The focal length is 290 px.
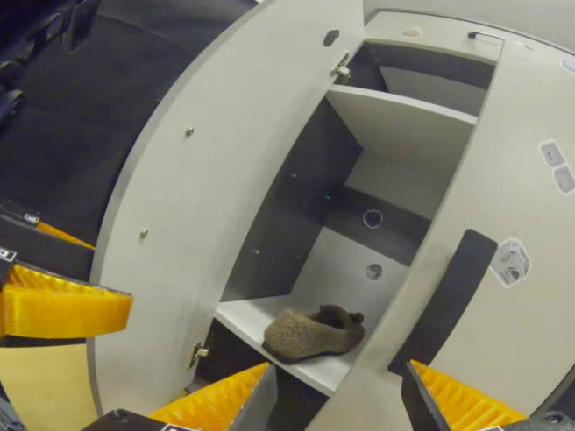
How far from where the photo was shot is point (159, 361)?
1.139ft

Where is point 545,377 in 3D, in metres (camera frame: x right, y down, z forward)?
(0.251, 0.173, 0.139)

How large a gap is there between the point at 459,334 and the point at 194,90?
0.38m

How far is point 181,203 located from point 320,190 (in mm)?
322

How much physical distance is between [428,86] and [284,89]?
12.66 inches

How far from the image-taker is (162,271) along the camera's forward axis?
1.044 feet

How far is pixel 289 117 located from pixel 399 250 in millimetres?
377

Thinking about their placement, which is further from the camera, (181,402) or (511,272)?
(511,272)

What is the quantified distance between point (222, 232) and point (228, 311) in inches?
6.36

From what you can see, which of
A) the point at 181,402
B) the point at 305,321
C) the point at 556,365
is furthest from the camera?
the point at 305,321

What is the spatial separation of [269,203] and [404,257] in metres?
0.31

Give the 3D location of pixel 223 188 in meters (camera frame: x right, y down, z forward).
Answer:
(-0.083, -0.040, 0.352)

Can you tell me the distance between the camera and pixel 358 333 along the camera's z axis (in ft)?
1.39

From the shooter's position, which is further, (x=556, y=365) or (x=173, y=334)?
(x=173, y=334)

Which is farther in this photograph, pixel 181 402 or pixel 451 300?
pixel 451 300

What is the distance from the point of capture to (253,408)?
0.312 ft

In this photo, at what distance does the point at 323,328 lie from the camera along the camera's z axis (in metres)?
0.35

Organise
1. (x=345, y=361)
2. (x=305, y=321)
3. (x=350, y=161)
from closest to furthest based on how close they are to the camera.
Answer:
(x=305, y=321), (x=345, y=361), (x=350, y=161)

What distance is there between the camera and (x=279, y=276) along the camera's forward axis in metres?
0.58

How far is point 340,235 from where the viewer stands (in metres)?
0.62

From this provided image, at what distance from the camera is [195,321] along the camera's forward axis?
15.39 inches

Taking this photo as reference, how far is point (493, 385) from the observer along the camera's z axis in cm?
16.5

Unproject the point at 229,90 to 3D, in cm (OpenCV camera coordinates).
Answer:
(-7.3, -16.5, 29.1)
